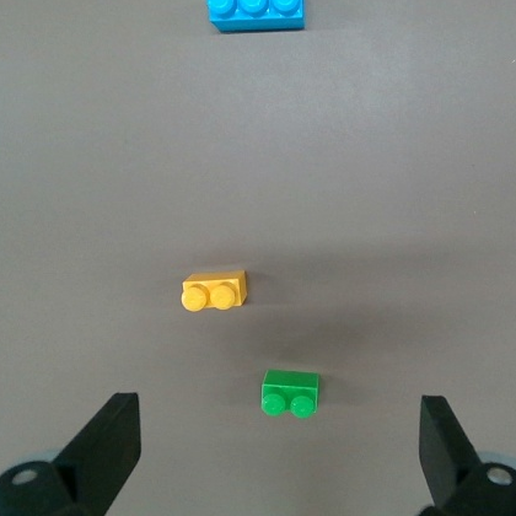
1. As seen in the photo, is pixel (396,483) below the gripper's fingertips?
yes
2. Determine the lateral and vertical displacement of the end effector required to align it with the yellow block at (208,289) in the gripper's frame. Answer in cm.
10 cm to the left, then 4 cm down
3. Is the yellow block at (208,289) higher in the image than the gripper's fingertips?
yes
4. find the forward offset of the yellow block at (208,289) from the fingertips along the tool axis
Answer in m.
0.35 m
